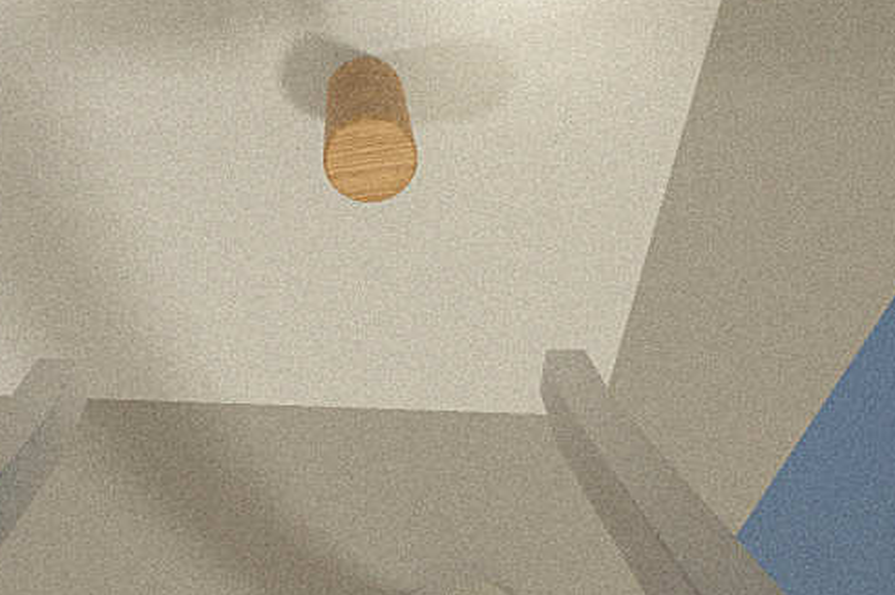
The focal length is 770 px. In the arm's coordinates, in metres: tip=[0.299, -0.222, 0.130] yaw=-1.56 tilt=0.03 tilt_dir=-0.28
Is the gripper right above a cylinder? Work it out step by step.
Cylinder: at (368, 132)
Going straight down, the gripper lands at: (328, 80)
Gap right in the image ≈ 0.016 m
Gap up in the image ≈ 0.005 m (measured parallel to the ground, though from here the point appears below the landing spot)
Image right, in the arm's axes = (cos(yaw), sin(yaw)) = (cos(-1.56), sin(-1.56)) = (0.011, -1.000)
Image up, in the arm's axes = (-sin(yaw), cos(yaw)) = (1.000, 0.011)
Move = gap right × image right + gap up × image up = 0.016 × (0.011, -1.000) + 0.005 × (1.000, 0.011) = (0.005, -0.016) m
New position = tip + move = (0.299, -0.222) + (0.005, -0.016) = (0.304, -0.238) m
Distance to move = √(0.005² + (-0.016)²) = 0.017 m
Lined up (within 0.02 m)? 0.017 < 0.02, so yes
